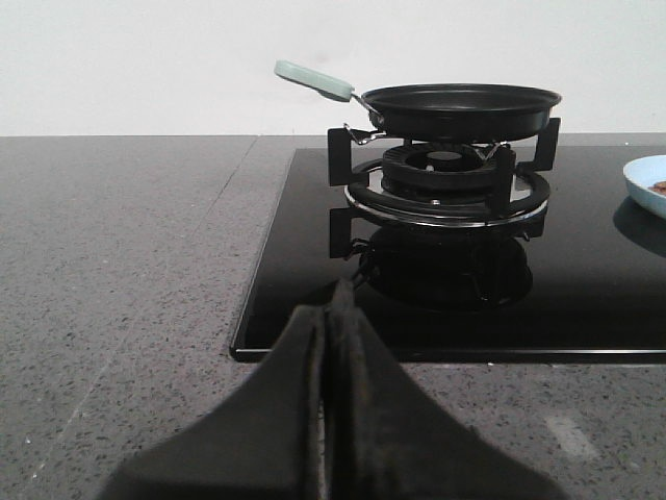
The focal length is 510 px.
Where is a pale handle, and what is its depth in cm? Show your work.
Location: (312, 79)
Endpoints: (275, 67), (357, 97)
Size in pixels = sqrt((357 - 275)^2 + (97 - 67)^2) = 87 px
True size: about 7.0 cm
Depth = focal length * true size / size in pixels = 510 * 7.0 / 87 = 41.0 cm
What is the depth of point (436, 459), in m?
0.061
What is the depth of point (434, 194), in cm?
41.7
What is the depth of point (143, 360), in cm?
25.3
